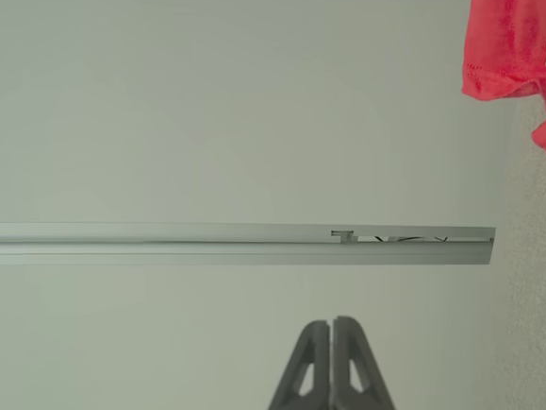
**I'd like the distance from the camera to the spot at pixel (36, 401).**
0.870 meters

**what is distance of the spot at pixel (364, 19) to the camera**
0.658 meters

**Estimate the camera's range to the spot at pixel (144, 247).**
0.773 meters

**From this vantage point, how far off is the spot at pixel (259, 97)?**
0.700 meters

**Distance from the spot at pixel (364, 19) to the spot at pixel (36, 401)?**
0.863 meters

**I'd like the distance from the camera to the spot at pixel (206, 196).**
0.745 meters

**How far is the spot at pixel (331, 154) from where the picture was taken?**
0.705 meters

